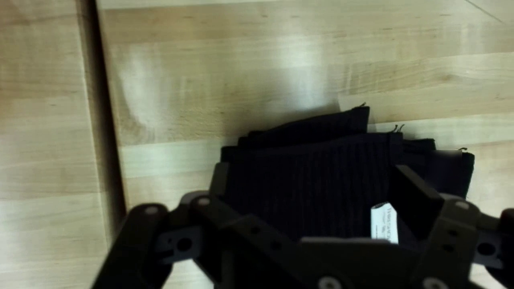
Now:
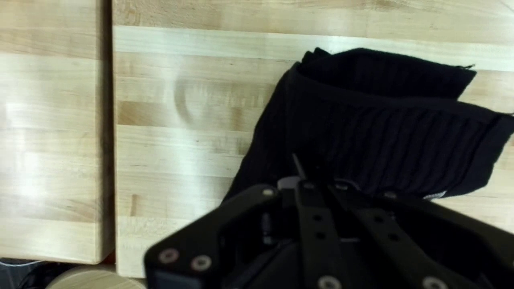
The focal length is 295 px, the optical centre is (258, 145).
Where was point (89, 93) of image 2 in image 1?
[98, 234]
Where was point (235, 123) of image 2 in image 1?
hidden
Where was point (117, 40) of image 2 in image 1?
[126, 164]
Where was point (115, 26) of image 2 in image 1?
[121, 148]
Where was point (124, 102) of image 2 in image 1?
hidden
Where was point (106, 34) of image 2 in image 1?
[110, 157]
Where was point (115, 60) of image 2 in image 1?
[127, 190]
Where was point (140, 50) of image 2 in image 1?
[159, 172]
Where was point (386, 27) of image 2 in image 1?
[450, 104]
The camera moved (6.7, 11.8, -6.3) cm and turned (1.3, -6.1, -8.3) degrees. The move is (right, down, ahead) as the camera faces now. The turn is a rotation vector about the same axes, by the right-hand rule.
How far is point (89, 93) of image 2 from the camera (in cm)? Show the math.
In image 1: (98, 234)
Lens distortion: small
Without the rotation = (98, 234) rotated by (-1.3, 6.1, 8.3) degrees = (125, 216)
Shift in y = 216 - 93 = 123 px
Pixels from centre = 216 - 145 = 71 px
Depth = (focal length * move down - pixels from centre * move ahead) / shift = (295 * 11.8 - 71 * (-6.3)) / 123 = (3481 - (-447.3)) / 123 = 3928.3 / 123 = 31.9 cm
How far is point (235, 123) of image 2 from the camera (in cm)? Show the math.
In image 1: hidden, so can't triangulate
Depth by eye ≈ 32.0 cm
